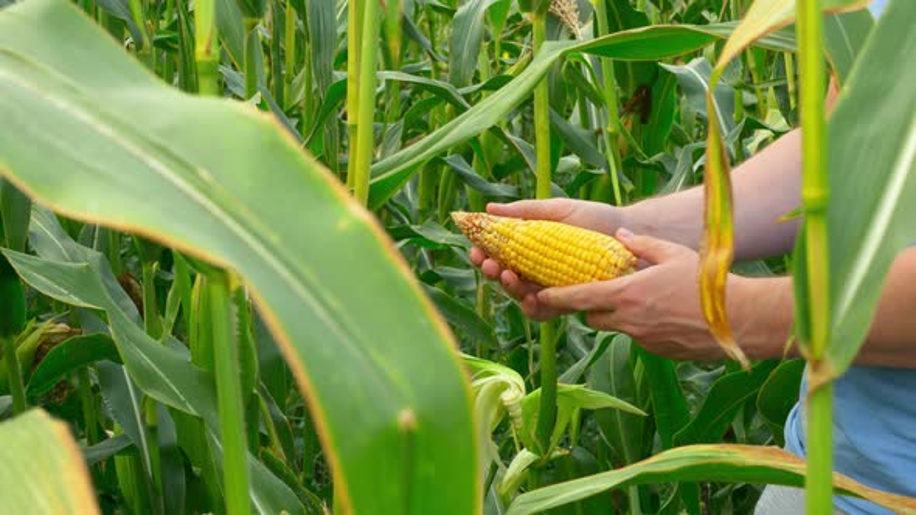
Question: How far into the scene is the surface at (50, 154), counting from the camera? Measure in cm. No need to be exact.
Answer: 106

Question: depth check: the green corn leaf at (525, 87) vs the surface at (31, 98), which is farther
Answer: green corn leaf at (525, 87)

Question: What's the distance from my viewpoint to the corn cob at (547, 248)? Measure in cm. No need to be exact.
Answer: 163

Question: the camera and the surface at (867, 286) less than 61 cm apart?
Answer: no

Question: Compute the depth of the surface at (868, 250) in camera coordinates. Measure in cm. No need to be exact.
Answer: 115

